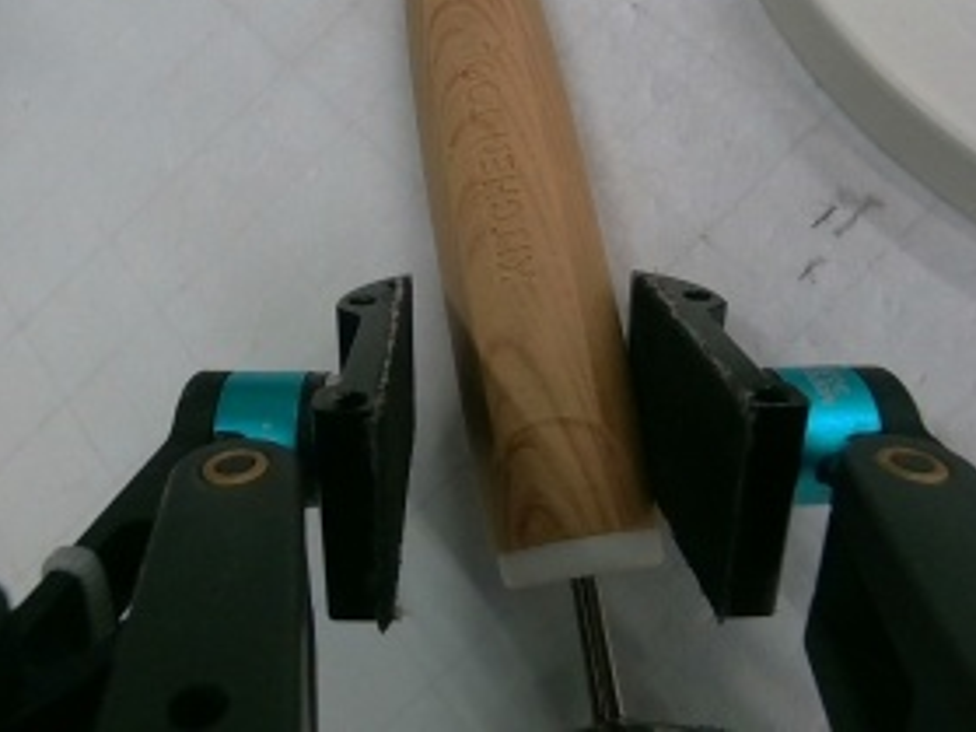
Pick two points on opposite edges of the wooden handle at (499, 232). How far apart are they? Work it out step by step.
Real span ≈ 2.3 cm
Opposite edges: (439, 243), (591, 217)
Apparent span = √((591 - 439)² + (243 - 217)²) = 154 px
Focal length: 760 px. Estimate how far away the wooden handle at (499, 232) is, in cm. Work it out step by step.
Depth = focal length · real span / apparent span = 760 · 2.3 / 154 = 11.4 cm
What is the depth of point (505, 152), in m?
0.114
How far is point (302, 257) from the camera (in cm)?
13.2
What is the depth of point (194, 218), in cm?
14.1
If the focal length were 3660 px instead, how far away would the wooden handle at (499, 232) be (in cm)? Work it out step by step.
Depth = focal length · real span / apparent span = 3660 · 2.3 / 154 = 54.7 cm
